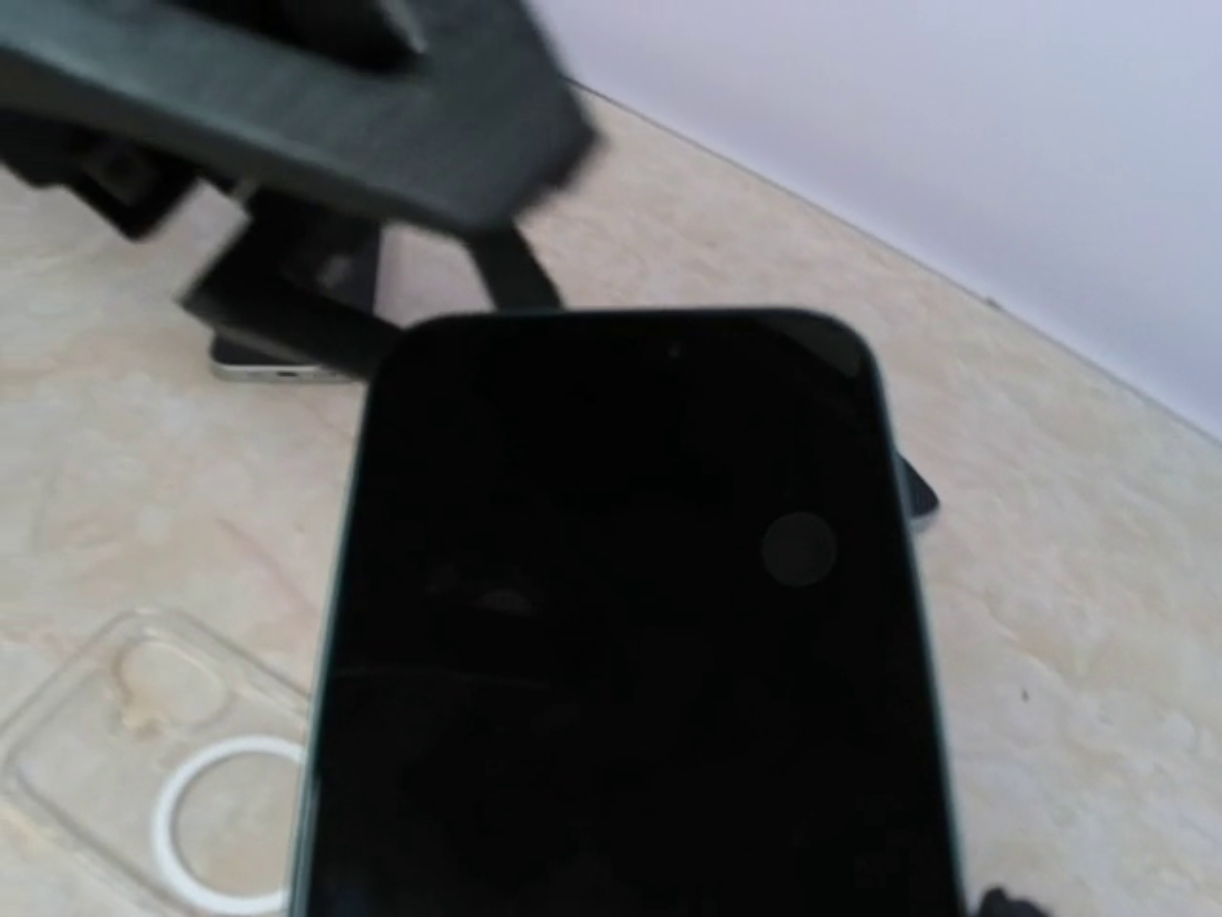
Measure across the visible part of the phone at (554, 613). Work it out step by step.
Actual span: about 6.9 cm
Opposite edges: (333, 613), (921, 613)
Span in the image = 921 - 333 = 588 px
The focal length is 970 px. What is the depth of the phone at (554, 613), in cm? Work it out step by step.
Distance = focal length * actual span / span in the image = 970 * 6.9 / 588 = 11.4 cm
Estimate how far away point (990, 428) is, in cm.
44.2
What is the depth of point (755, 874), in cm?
9.3
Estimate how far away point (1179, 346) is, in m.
0.50
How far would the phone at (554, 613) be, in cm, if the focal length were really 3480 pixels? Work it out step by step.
Distance = focal length * actual span / span in the image = 3480 * 6.9 / 588 = 40.8 cm
